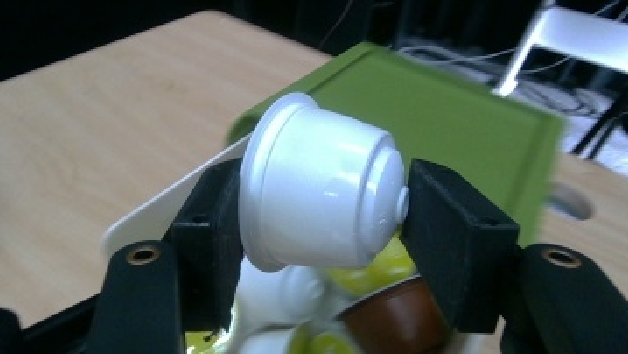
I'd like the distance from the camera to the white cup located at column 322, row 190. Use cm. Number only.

8.9

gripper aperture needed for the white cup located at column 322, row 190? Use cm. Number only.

4.1

